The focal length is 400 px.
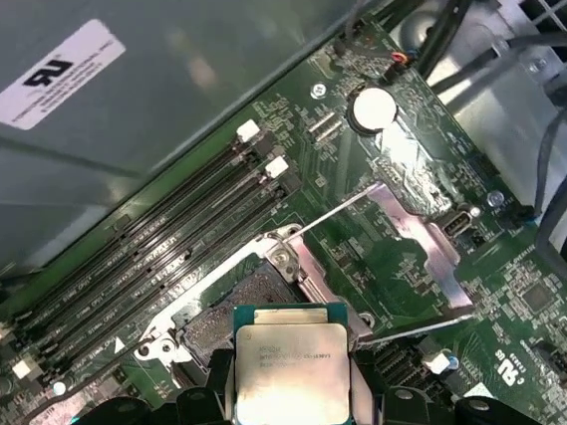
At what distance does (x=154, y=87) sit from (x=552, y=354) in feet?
0.689

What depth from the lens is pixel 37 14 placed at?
0.209ft

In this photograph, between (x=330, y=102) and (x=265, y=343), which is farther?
(x=330, y=102)

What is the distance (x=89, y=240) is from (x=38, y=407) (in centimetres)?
8.8

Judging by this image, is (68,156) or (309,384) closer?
(68,156)

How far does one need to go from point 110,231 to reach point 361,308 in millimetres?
128

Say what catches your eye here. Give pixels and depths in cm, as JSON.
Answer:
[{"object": "coin battery", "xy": [375, 107], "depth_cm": 18.8}]

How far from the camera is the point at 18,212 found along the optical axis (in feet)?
0.411

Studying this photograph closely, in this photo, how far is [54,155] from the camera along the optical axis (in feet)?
0.354

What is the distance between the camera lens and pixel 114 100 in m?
0.105

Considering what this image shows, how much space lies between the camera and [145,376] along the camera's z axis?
0.192 metres

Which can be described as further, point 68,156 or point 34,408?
point 34,408

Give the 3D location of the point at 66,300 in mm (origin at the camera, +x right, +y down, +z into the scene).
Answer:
(-107, 43, 190)

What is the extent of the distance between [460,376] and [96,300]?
0.603 feet

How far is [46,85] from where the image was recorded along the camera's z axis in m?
0.080

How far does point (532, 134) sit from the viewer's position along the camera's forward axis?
211 mm

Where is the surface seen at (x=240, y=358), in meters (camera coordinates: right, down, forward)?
(-0.017, 0.056, 0.152)

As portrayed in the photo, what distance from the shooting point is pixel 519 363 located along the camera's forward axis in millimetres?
198
